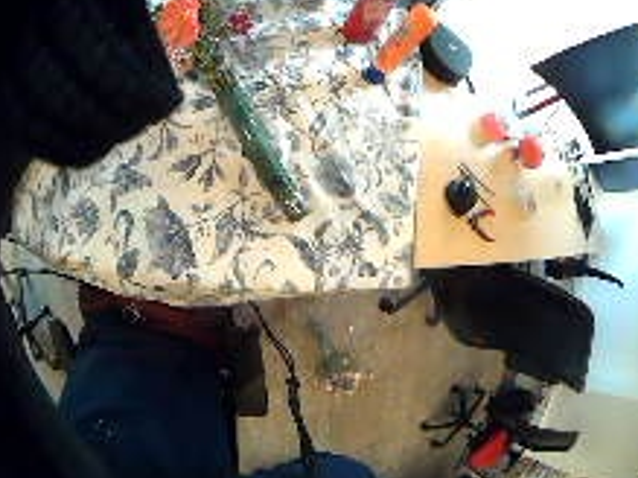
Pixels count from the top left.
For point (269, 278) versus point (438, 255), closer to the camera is point (269, 278).
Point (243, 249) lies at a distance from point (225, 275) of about 4.2 cm.
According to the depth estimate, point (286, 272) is 31.4 cm from the camera.
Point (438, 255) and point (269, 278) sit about 29.3 cm from each other.
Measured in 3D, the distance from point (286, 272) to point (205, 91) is 29.9 cm.
